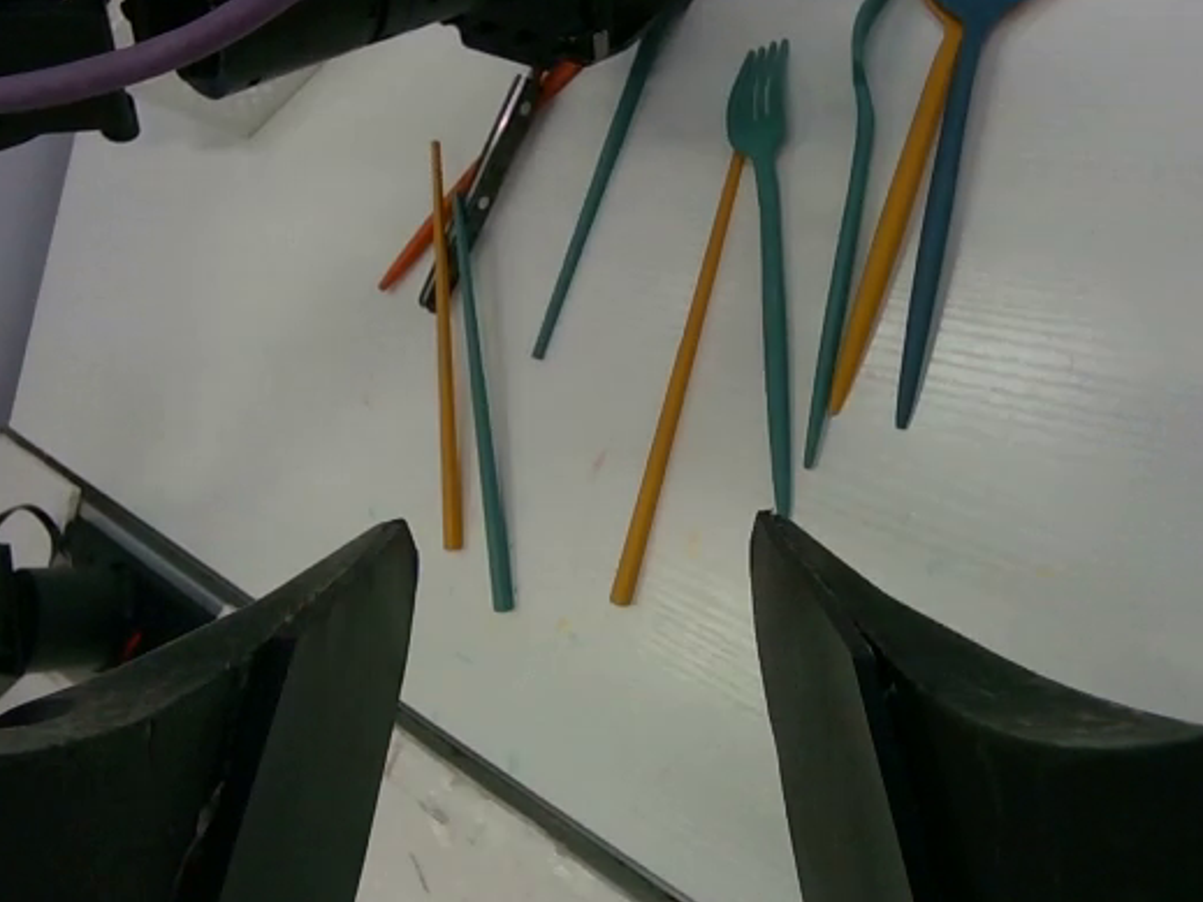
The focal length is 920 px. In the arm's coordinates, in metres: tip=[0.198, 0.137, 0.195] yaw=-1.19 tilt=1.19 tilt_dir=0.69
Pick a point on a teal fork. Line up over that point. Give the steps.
Teal fork: pixel (756, 131)
Spot straight below the gripper: (940, 570)
Gap right in the image ≈ -0.044 m
Gap up in the image ≈ 0.156 m
Image right, in the arm's axes = (cos(yaw), sin(yaw)) = (cos(-1.19), sin(-1.19)) = (0.372, -0.928)
Image up, in the arm's axes = (-sin(yaw), cos(yaw)) = (0.928, 0.372)
Move = gap right × image right + gap up × image up = -0.044 × (0.372, -0.928) + 0.156 × (0.928, 0.372) = (0.128, 0.099) m
New position = tip + move = (0.198, 0.137) + (0.128, 0.099) = (0.326, 0.236) m
Distance to move = √(0.128² + 0.099²) = 0.162 m
Lined up already (within 0.02 m)? 0.162 ≥ 0.02, so no
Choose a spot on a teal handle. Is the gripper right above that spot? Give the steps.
Teal handle: pixel (958, 107)
Spot straight below the gripper: (940, 570)
Gap right in the image ≈ 0.024 m
Gap up in the image ≈ 0.141 m
Image right, in the arm's axes = (cos(yaw), sin(yaw)) = (cos(-1.19), sin(-1.19)) = (0.372, -0.928)
Image up, in the arm's axes = (-sin(yaw), cos(yaw)) = (0.928, 0.372)
Move = gap right × image right + gap up × image up = 0.024 × (0.372, -0.928) + 0.141 × (0.928, 0.372) = (0.140, 0.030) m
New position = tip + move = (0.198, 0.137) + (0.140, 0.030) = (0.338, 0.167) m
Distance to move = √(0.140² + 0.030²) = 0.143 m
Lined up (within 0.02 m)? 0.143 ≥ 0.02, so no
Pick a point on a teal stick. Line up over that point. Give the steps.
Teal stick: pixel (652, 40)
Spot straight below the gripper: (940, 570)
Gap right in the image ≈ -0.094 m
Gap up in the image ≈ 0.217 m
Image right, in the arm's axes = (cos(yaw), sin(yaw)) = (cos(-1.19), sin(-1.19)) = (0.372, -0.928)
Image up, in the arm's axes = (-sin(yaw), cos(yaw)) = (0.928, 0.372)
Move = gap right × image right + gap up × image up = -0.094 × (0.372, -0.928) + 0.217 × (0.928, 0.372) = (0.166, 0.168) m
New position = tip + move = (0.198, 0.137) + (0.166, 0.168) = (0.364, 0.305) m
Distance to move = √(0.166² + 0.168²) = 0.236 m
Lined up already (within 0.02 m)? 0.236 ≥ 0.02, so no
